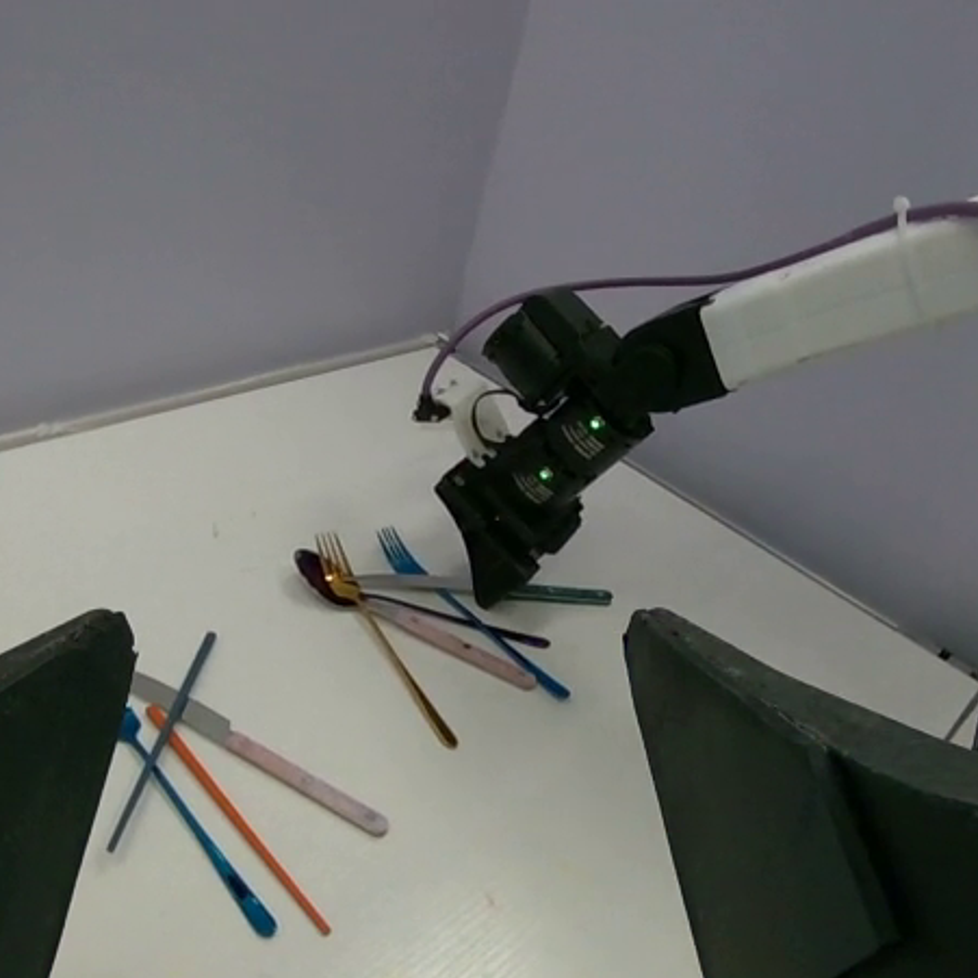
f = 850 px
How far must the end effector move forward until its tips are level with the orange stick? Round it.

17 centimetres

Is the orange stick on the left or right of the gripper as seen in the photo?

Left

